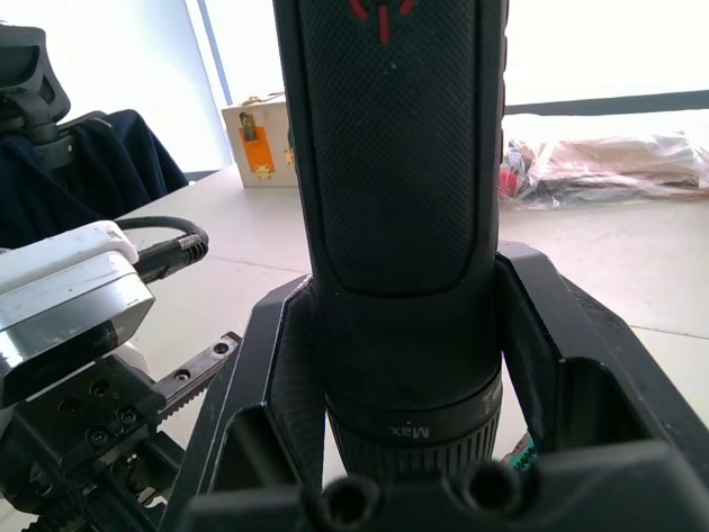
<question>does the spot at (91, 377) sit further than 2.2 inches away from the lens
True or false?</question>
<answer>True</answer>
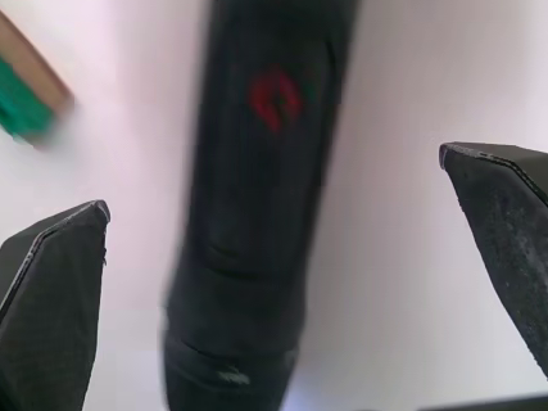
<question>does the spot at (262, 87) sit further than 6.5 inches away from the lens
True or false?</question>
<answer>False</answer>
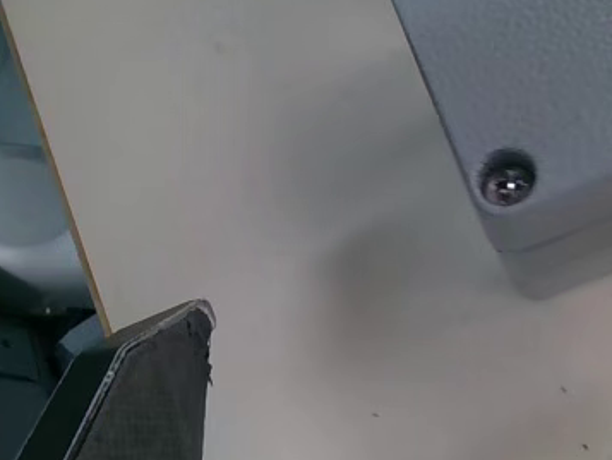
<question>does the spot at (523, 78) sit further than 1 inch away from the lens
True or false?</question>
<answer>True</answer>
